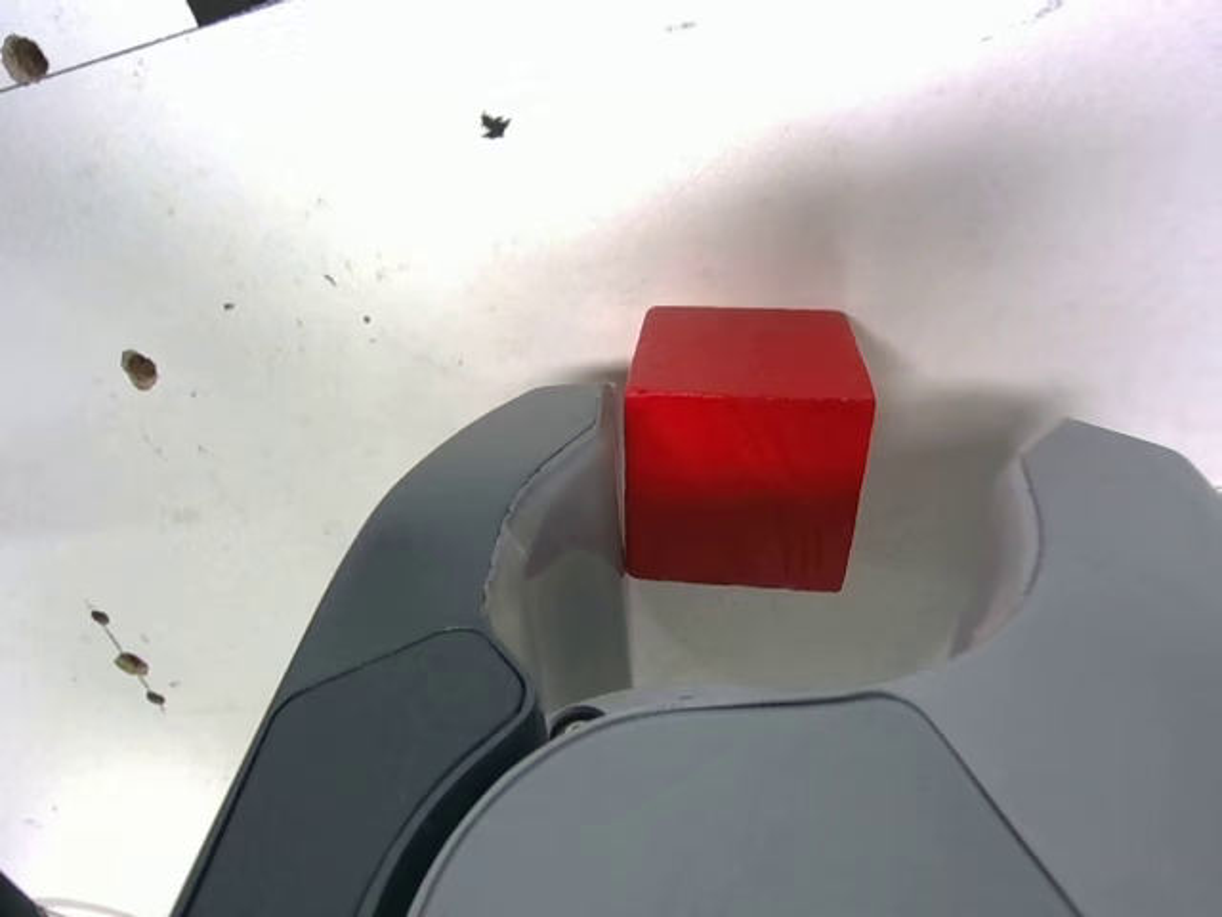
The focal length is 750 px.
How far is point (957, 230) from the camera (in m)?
0.137
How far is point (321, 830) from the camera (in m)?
0.061
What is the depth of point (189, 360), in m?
0.179
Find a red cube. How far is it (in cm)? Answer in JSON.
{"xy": [749, 411], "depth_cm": 11.7}
